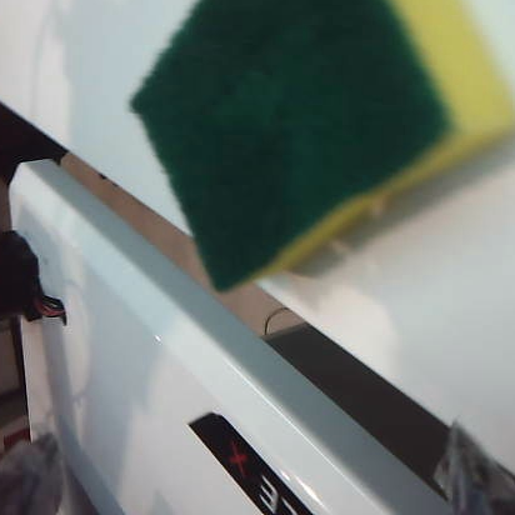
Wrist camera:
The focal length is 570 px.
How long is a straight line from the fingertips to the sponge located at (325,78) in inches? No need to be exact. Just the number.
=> 3
